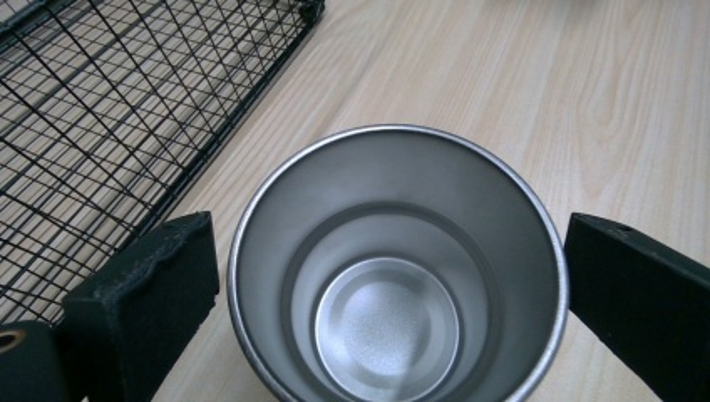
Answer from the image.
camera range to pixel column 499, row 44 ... 0.246 metres
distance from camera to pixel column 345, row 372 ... 0.125 metres
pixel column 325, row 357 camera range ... 0.127 metres
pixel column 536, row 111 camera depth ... 0.215 metres
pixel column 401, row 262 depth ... 0.138 metres
